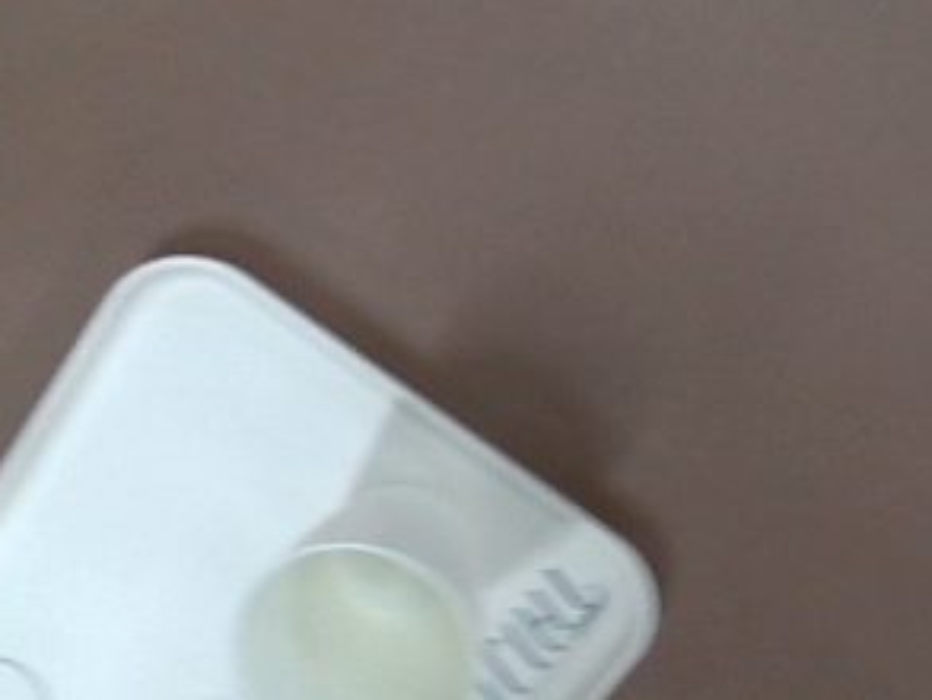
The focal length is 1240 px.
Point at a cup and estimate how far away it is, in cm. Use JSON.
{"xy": [364, 641], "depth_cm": 38.7}
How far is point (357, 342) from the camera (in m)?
0.42
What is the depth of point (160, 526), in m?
0.44
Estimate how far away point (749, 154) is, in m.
0.40
